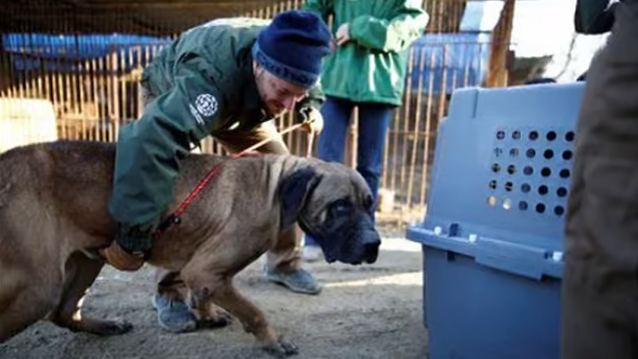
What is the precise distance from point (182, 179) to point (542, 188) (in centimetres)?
145

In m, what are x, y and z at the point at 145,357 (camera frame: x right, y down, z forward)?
(-0.75, 0.77, 2.54)

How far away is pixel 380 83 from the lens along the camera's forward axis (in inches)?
154

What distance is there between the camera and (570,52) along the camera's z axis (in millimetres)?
5477

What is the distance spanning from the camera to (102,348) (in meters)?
2.62

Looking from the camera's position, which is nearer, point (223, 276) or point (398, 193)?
point (223, 276)

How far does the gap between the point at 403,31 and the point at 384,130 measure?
0.68m

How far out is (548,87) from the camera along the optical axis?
197 cm

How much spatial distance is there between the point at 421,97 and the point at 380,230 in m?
2.15

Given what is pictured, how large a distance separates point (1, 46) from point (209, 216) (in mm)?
7904

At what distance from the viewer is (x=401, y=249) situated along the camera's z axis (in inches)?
191

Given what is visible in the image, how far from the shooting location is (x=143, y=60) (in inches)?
313

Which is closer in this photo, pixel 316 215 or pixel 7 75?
pixel 316 215

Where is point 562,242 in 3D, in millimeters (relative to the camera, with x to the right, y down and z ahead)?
(765, 197, 1859)

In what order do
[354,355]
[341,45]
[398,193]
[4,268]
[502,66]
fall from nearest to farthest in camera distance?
1. [4,268]
2. [354,355]
3. [341,45]
4. [502,66]
5. [398,193]

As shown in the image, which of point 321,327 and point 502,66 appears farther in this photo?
point 502,66

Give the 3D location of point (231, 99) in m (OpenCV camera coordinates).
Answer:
(-0.38, -0.35, 2.58)

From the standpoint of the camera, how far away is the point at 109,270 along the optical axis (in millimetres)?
3850

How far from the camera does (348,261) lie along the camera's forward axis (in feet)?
8.41

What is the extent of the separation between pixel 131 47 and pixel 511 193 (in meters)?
7.00

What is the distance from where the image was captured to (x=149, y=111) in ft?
7.66

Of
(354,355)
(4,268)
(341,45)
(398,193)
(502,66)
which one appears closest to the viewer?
(4,268)

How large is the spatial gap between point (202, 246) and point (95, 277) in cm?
61
